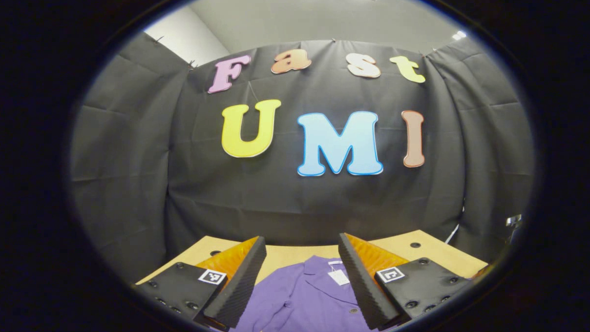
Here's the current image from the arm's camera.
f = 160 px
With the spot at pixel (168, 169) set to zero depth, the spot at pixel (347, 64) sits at -14 centimeters.
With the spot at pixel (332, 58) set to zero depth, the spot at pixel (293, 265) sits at -26 centimeters.
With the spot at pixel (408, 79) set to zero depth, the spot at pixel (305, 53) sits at 16 centimeters.
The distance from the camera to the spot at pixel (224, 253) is 10 centimeters.
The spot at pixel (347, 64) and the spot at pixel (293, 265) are 121 centimeters apart.
